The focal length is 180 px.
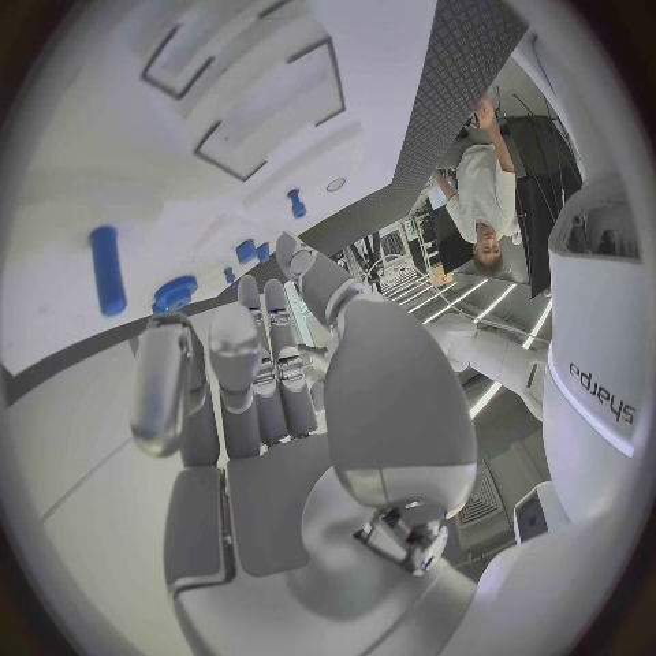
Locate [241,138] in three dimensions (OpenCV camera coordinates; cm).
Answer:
(-3.7, -7.1, 6.4)

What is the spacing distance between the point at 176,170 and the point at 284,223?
5.88 inches

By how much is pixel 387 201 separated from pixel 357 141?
0.253 m

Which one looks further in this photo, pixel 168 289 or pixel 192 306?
pixel 192 306

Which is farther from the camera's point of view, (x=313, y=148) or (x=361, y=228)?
(x=361, y=228)

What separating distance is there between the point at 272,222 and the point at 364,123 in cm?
12.6

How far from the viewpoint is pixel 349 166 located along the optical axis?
15.2 cm

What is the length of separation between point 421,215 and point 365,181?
3506 millimetres

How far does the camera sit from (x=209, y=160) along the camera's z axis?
2.50 inches

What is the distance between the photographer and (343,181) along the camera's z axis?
0.578ft

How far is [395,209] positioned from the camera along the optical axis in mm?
420

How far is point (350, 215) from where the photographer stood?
1.063 ft

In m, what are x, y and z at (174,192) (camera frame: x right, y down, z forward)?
(-0.091, -0.067, 0.080)

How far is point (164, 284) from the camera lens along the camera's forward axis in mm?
177

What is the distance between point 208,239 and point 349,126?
0.149 metres

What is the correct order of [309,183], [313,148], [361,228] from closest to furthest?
[313,148] < [309,183] < [361,228]

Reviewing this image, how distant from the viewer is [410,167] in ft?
0.701

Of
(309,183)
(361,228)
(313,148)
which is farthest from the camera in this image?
(361,228)

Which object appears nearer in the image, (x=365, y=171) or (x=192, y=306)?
(x=365, y=171)

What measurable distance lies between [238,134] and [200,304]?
38.7 centimetres

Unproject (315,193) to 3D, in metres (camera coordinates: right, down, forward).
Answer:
(-0.006, -0.113, 0.175)

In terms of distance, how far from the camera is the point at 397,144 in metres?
0.142

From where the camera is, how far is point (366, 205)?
31.0 centimetres
